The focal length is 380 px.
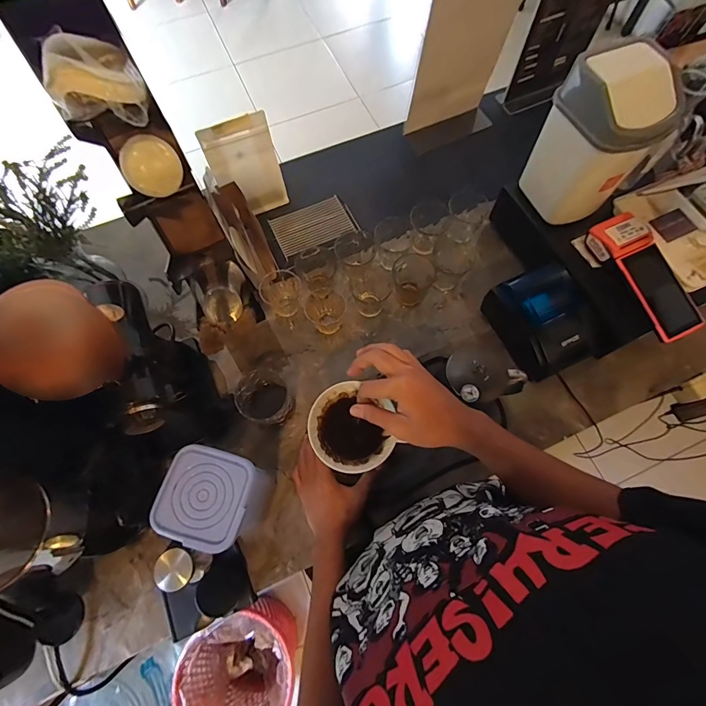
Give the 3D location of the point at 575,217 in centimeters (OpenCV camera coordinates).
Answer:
(38.4, -23.4, 64.8)

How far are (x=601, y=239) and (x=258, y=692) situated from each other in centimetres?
154.5

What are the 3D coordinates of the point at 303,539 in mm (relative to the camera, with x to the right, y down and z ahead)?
(-79, 299, 602)

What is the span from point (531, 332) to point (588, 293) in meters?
0.118

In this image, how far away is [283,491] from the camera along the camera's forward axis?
2.046 feet

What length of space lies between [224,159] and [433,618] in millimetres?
786

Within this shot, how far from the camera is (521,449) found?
42.4cm

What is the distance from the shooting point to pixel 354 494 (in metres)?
0.571

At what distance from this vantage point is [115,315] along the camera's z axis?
510mm

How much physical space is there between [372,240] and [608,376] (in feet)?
1.634

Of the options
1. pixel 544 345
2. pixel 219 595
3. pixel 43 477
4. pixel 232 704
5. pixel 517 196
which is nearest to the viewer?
pixel 43 477

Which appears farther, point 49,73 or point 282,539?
point 282,539

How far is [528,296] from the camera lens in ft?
2.109

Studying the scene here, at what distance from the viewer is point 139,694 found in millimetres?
1000

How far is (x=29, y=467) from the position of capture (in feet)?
1.334

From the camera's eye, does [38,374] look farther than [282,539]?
No

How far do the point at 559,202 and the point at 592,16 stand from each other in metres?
0.518

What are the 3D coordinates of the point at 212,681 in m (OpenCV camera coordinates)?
(-0.415, 0.969, 1.109)

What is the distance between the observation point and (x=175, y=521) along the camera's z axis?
0.438 m

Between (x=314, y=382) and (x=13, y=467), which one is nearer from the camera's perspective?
(x=13, y=467)

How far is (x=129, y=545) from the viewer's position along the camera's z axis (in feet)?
1.973

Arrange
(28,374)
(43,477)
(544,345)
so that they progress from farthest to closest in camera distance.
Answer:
(544,345) > (43,477) > (28,374)

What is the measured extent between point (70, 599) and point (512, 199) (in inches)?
35.48
